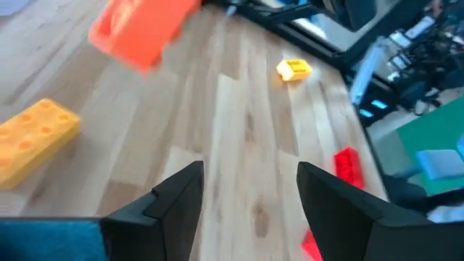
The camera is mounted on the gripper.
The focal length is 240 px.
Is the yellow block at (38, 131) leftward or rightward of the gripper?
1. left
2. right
1.
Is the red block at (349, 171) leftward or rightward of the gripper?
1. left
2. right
2.
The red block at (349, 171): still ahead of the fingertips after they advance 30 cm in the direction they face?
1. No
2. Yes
1.
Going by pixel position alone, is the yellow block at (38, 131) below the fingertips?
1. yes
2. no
2.
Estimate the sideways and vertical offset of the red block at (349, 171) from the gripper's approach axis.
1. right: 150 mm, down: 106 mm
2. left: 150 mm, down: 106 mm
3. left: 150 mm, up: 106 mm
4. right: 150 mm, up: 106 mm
1.
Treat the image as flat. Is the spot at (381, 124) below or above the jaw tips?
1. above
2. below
1.
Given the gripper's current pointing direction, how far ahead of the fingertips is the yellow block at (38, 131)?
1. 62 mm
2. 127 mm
1.
